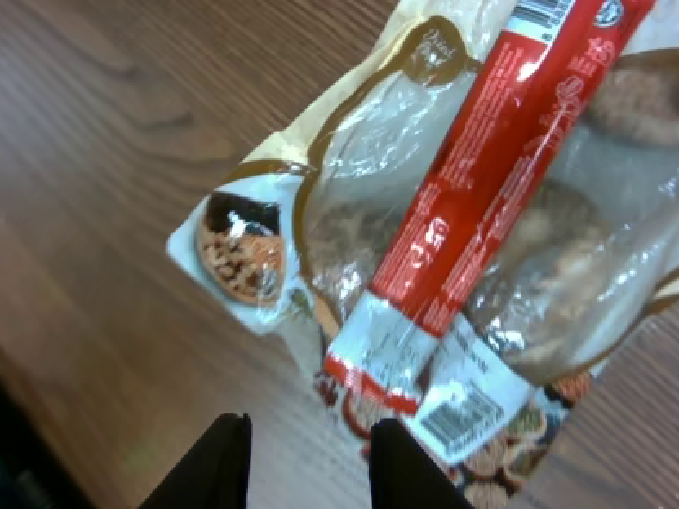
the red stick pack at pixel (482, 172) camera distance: 0.15 m
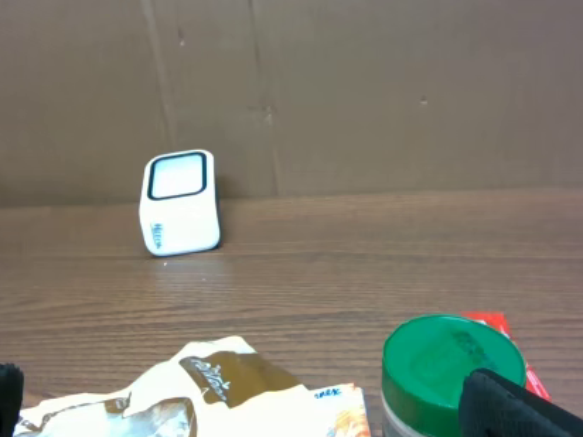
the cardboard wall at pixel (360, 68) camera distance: 0.56 m
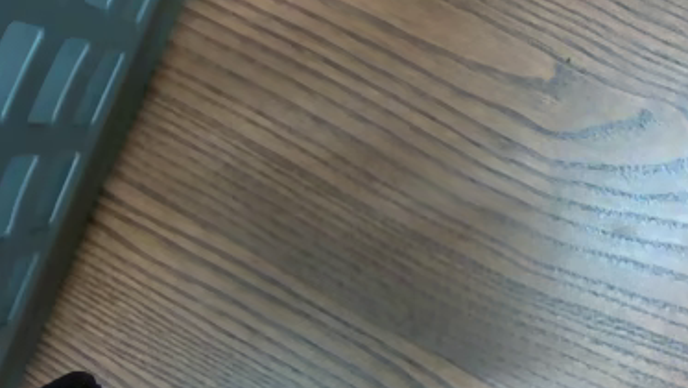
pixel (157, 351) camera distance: 0.26 m
